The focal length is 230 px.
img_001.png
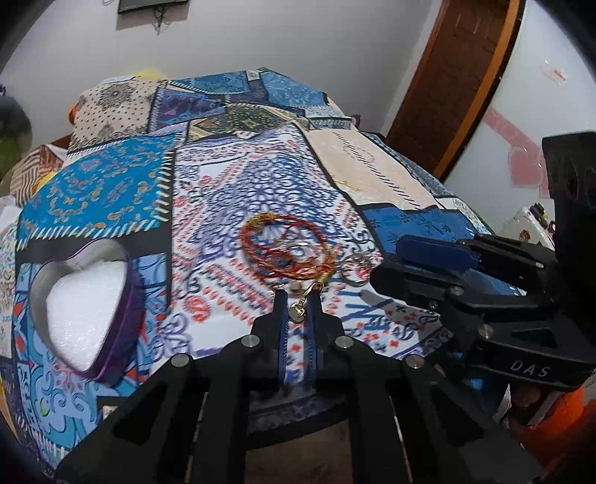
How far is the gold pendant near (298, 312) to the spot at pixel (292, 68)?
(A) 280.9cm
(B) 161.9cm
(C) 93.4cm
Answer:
B
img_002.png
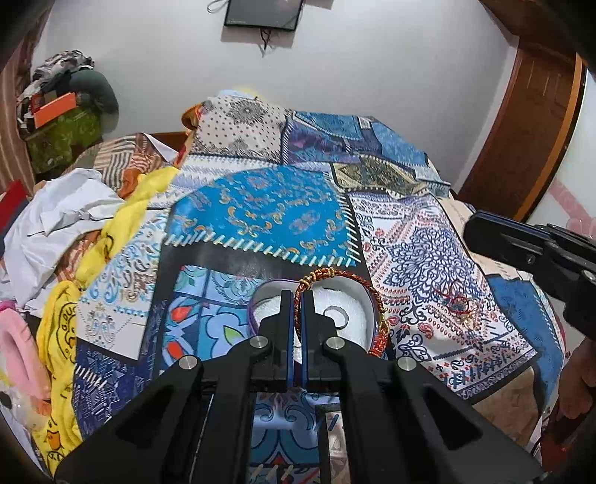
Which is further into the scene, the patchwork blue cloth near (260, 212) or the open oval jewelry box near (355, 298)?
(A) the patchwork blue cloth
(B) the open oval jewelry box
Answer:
A
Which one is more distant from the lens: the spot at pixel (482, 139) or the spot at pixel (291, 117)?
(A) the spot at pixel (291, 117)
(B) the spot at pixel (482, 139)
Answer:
B
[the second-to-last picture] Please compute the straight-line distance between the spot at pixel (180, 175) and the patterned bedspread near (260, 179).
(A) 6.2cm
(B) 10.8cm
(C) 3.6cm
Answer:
B
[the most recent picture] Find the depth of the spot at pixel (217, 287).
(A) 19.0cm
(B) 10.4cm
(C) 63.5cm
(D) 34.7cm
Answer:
A
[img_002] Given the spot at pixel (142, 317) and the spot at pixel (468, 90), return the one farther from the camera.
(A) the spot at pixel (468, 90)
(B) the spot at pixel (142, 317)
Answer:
A
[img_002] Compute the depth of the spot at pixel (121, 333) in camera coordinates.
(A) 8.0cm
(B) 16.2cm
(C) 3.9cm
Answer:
B
